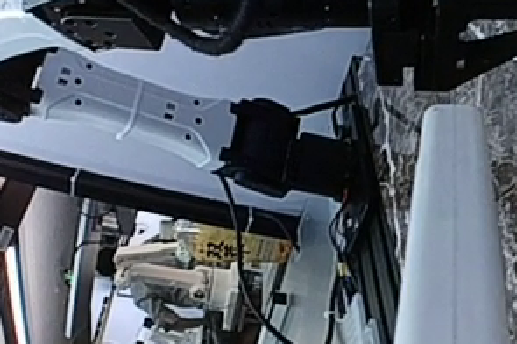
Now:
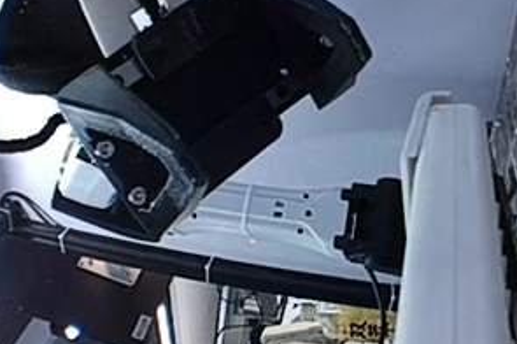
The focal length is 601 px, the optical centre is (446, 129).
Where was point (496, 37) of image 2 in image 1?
out of view
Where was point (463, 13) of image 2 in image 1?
out of view
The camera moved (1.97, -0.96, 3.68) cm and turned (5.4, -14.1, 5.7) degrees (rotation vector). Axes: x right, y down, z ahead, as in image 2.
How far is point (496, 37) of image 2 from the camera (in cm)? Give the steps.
Same point in image 1: out of view, so can't triangulate
Depth by eye ≈ 71.9 cm
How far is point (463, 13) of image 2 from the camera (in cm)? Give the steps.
Same point in image 1: out of view, so can't triangulate
Depth by eye ≈ 70.5 cm
